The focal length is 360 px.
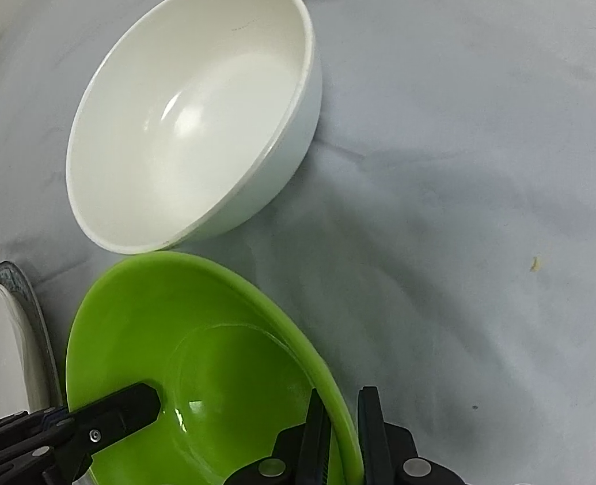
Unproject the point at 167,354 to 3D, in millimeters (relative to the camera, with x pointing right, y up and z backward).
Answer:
(-64, -51, -156)

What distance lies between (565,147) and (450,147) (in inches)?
2.16

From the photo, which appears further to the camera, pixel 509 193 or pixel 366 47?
pixel 366 47

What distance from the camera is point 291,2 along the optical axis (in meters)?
0.114

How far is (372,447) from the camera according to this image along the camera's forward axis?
7.6 cm

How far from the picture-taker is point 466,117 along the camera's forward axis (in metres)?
0.142

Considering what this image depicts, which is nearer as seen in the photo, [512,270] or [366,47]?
[512,270]

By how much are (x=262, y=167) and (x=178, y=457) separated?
0.464 feet

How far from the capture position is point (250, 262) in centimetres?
17.5

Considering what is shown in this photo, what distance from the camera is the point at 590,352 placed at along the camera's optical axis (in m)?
0.109

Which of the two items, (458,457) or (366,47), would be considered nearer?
(458,457)

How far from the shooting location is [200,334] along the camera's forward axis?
15.5 centimetres

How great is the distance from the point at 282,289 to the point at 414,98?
0.362 feet

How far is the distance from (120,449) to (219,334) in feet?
0.256

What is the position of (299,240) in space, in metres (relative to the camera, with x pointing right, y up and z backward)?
(0.001, 0.001, -0.164)

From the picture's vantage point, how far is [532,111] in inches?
5.12

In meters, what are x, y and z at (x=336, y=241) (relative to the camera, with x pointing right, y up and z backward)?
(0.017, 0.001, -0.158)

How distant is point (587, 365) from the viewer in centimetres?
10.8

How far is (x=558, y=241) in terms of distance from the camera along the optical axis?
0.121m

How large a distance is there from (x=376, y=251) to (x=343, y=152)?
0.049 m

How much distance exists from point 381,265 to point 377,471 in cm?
9.6
